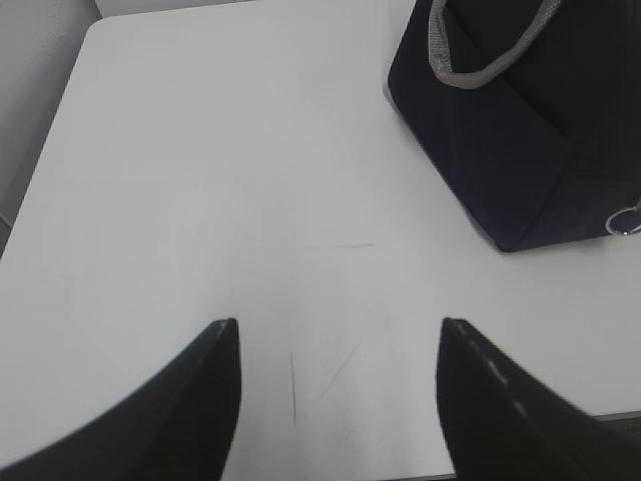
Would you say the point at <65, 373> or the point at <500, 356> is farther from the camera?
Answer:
The point at <65, 373>.
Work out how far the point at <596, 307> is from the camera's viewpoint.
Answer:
16.0 in.
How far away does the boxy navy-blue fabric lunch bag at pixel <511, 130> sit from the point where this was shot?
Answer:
15.1 in.
